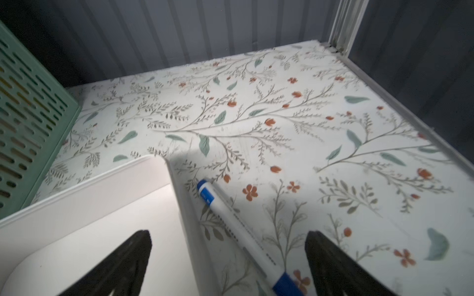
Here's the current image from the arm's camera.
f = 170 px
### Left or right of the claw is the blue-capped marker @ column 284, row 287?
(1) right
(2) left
(1)

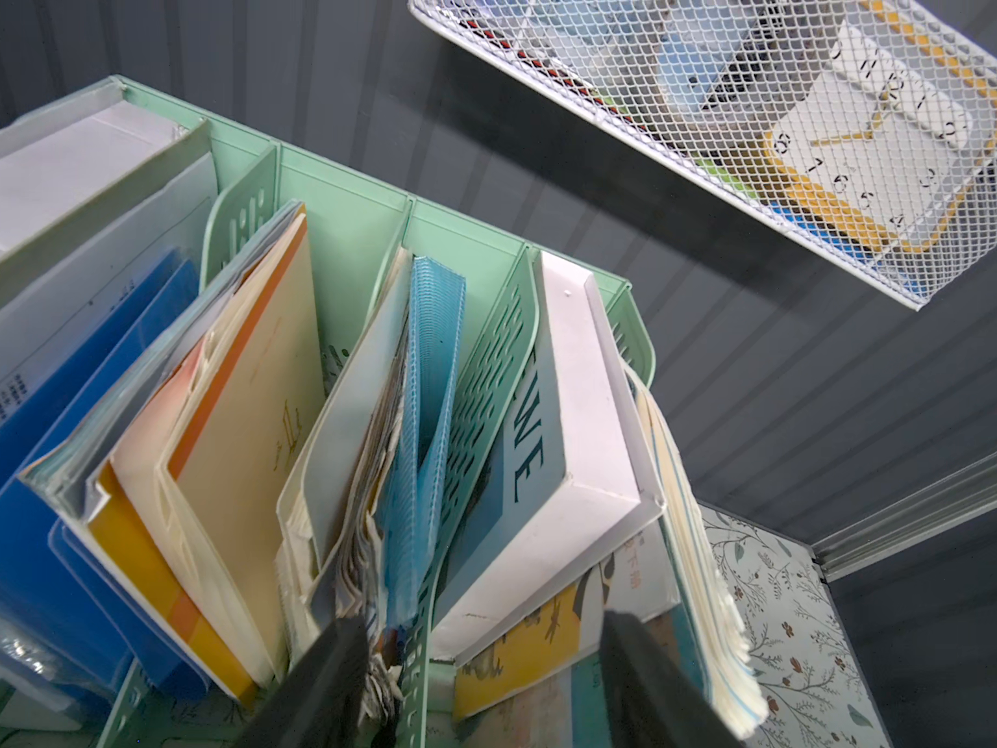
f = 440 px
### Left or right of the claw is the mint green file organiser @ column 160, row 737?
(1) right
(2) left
(2)

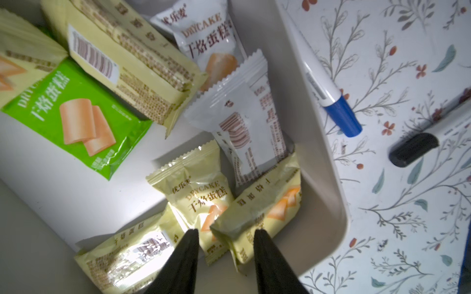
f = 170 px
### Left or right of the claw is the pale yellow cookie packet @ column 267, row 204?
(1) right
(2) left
(1)

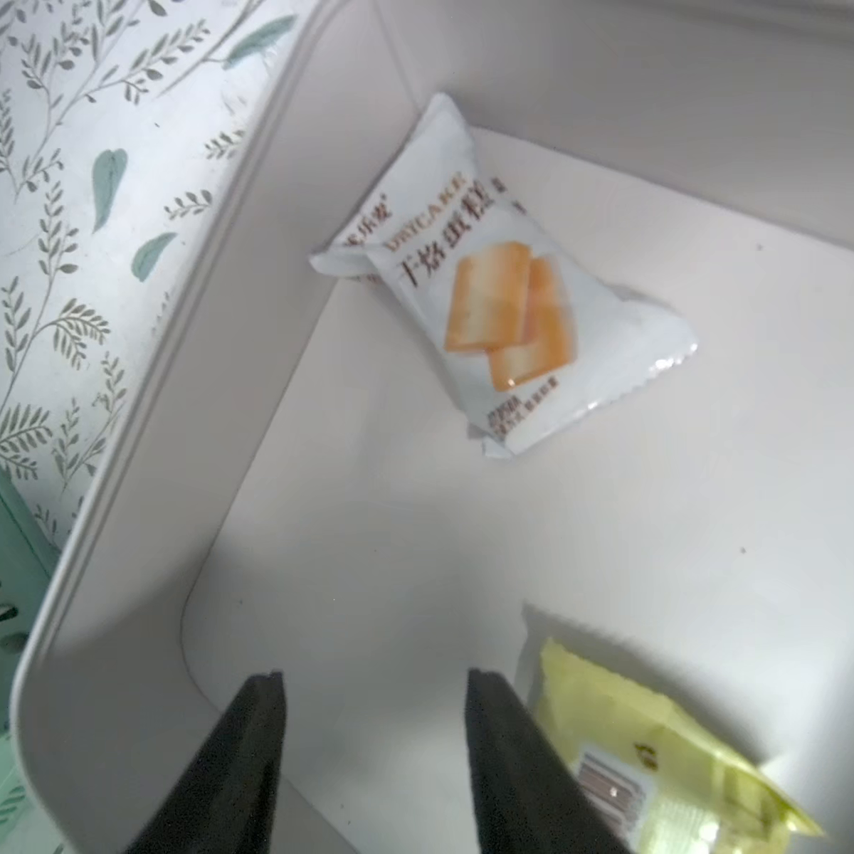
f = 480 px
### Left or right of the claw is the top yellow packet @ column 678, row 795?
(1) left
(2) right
(2)

